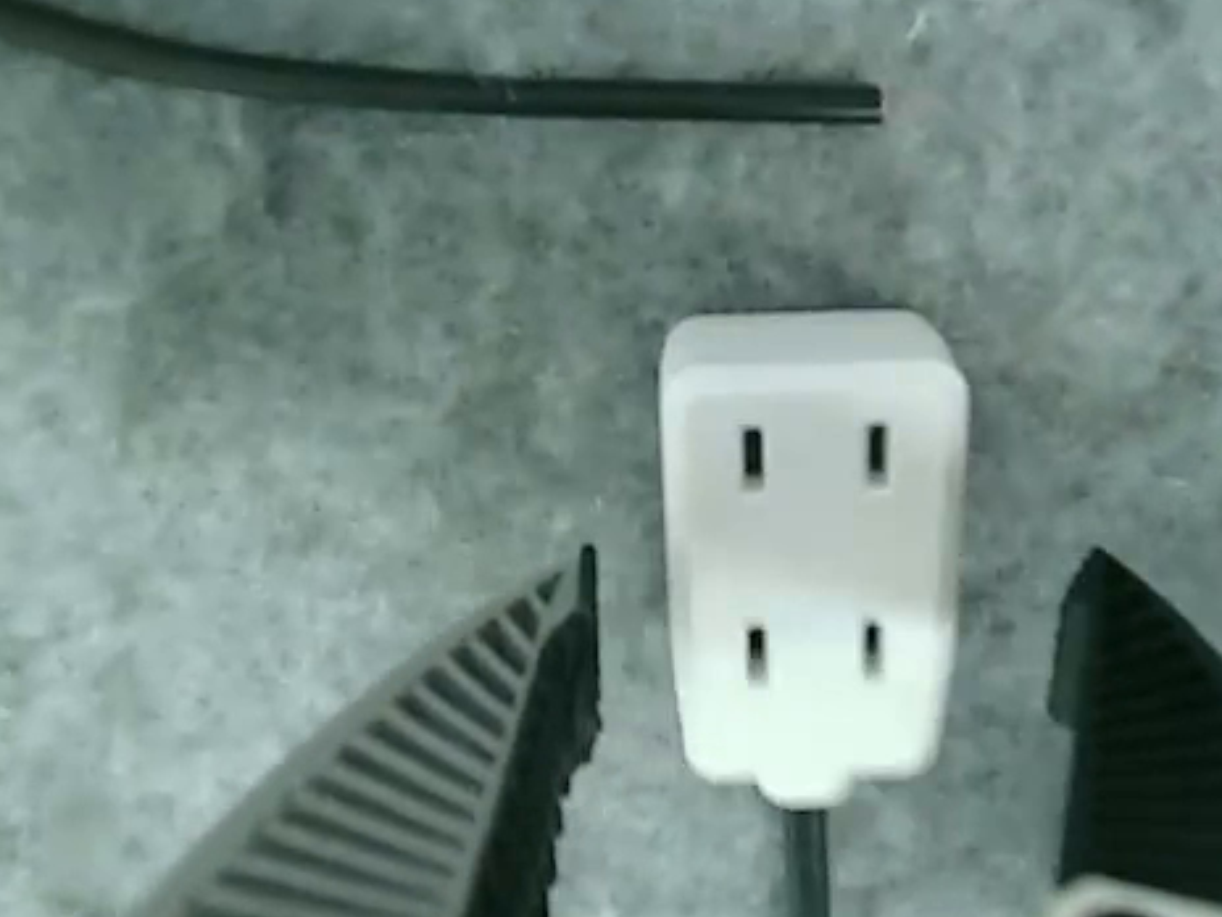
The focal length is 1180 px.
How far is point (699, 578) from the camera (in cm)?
12.0
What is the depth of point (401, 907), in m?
0.080
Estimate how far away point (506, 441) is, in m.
0.137
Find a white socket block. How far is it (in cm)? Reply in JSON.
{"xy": [812, 425], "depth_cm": 11.4}
